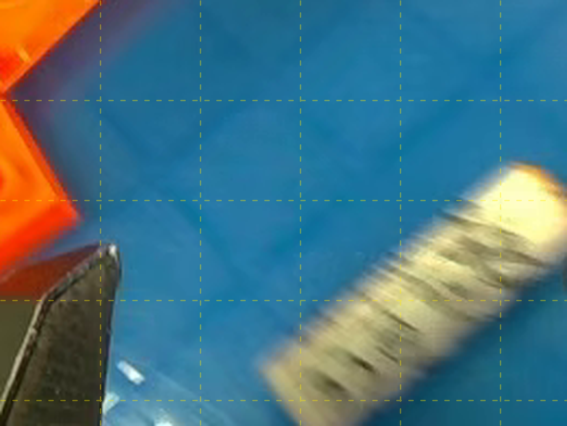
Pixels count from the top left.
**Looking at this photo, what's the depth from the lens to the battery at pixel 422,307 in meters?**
approx. 0.128 m

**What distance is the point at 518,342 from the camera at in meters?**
approx. 0.124 m

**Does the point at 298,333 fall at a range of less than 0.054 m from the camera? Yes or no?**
no

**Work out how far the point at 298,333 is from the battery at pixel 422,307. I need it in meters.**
approx. 0.019 m

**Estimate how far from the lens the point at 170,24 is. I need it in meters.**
approx. 0.159 m

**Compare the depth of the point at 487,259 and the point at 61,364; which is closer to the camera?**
the point at 61,364

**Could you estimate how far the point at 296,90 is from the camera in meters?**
approx. 0.149 m

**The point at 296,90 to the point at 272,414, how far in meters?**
approx. 0.056 m

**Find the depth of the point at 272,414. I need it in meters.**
approx. 0.129 m

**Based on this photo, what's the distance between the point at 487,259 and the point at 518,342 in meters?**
approx. 0.013 m

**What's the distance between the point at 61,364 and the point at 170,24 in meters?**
approx. 0.096 m

